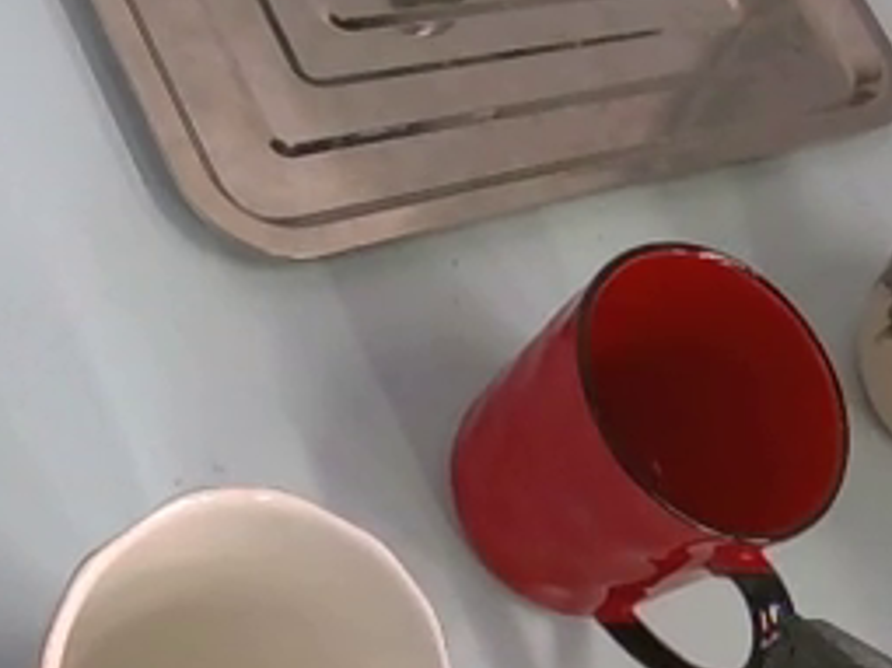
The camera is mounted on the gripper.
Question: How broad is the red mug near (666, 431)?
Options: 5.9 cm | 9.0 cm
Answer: 9.0 cm

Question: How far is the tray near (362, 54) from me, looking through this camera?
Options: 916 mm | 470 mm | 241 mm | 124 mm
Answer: 470 mm

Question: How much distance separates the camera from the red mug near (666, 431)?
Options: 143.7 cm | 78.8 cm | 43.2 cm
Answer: 43.2 cm

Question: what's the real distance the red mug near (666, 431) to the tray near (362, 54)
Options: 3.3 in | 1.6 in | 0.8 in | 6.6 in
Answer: 6.6 in

